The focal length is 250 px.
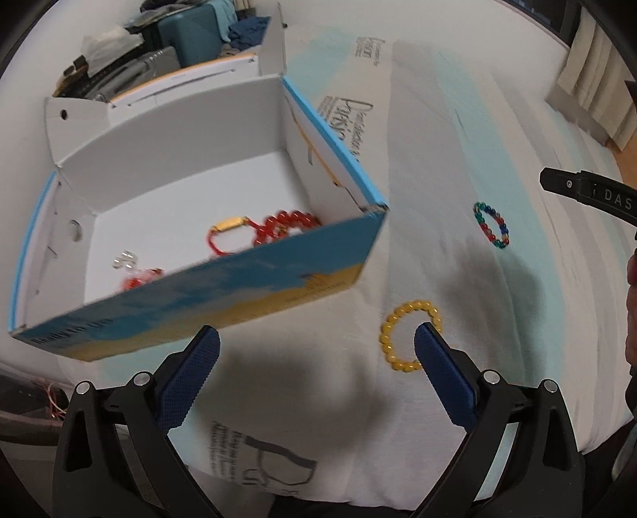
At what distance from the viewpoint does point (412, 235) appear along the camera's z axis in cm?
26.2

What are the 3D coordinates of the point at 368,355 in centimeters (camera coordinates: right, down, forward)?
(4.7, 8.4, 20.5)

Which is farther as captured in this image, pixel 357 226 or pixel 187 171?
pixel 187 171

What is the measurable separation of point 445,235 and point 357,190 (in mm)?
173

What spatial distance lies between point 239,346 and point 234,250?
10.0cm

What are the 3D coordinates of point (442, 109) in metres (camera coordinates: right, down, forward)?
(0.298, -0.358, 0.439)

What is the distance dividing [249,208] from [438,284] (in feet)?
0.748

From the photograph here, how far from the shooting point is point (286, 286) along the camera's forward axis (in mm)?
177

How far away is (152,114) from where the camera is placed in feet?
0.663

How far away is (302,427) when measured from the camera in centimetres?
17.4

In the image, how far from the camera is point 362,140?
350 millimetres

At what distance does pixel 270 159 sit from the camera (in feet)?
1.041

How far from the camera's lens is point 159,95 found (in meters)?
0.334

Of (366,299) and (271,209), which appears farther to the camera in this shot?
(271,209)

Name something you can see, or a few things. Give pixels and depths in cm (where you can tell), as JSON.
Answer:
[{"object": "red bead bracelet", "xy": [285, 227]}, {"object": "gold bar", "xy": [231, 224], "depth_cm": 25.5}, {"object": "yellow bead bracelet", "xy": [392, 339]}, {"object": "open cardboard box", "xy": [223, 295], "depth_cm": 15.2}]

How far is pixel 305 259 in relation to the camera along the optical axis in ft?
0.487

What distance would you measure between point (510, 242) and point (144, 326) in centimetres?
43.2

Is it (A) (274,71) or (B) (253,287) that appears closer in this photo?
(B) (253,287)
